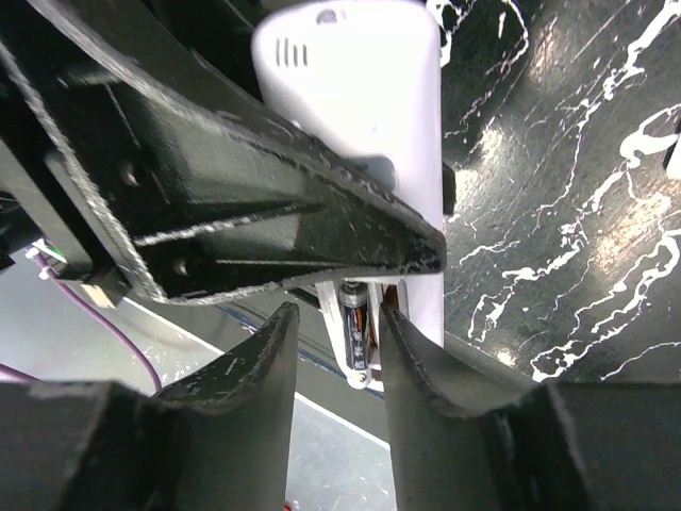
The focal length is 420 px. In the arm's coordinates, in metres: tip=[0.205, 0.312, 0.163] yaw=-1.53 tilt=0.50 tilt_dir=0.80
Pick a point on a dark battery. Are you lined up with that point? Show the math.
Dark battery: pixel (353, 293)
Going straight down, the gripper lands at: (339, 314)
Gap right in the image ≈ 0.005 m
Gap up in the image ≈ 0.012 m
Image right, in the arm's axes = (cos(yaw), sin(yaw)) = (cos(-1.53), sin(-1.53)) = (0.041, -0.999)
Image up, in the arm's axes = (-sin(yaw), cos(yaw)) = (0.999, 0.041)
Move = gap right · image right + gap up · image up = 0.005 · (0.041, -0.999) + 0.012 · (0.999, 0.041) = (0.012, -0.005) m
Goal = tip + move = (0.205, 0.312) + (0.012, -0.005) = (0.217, 0.307) m
Distance to move = √(0.012² + (-0.005)²) = 0.013 m
Lined up (within 0.02 m)? 0.013 < 0.02, so yes
